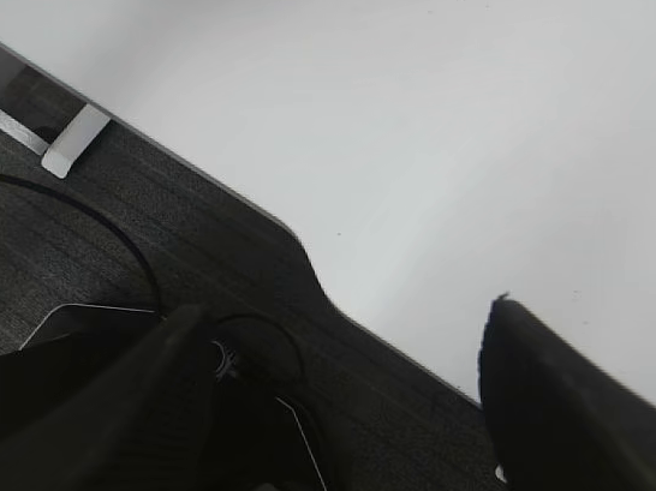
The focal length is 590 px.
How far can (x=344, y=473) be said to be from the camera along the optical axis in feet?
3.074

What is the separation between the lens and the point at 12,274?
1.109 m

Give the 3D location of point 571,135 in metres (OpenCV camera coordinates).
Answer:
(0.133, -0.061, 0.318)

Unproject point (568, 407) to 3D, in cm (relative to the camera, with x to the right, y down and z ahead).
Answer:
(3.3, 2.2, 8.1)

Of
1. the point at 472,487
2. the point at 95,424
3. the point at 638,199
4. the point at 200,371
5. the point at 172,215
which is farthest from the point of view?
the point at 172,215

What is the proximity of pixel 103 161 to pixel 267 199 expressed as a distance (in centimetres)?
91.1

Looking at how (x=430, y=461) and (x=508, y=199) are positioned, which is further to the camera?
(x=430, y=461)

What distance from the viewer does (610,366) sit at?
28.2 centimetres

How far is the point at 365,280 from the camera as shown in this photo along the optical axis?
30.9cm

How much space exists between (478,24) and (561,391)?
30.5 cm

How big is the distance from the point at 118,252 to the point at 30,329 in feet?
0.647

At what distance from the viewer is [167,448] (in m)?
0.097

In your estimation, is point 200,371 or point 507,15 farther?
point 507,15

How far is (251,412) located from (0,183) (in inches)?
26.72

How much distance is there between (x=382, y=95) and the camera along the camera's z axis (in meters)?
0.338

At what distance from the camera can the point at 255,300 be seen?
3.371 ft

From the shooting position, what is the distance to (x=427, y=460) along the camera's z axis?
36.48 inches
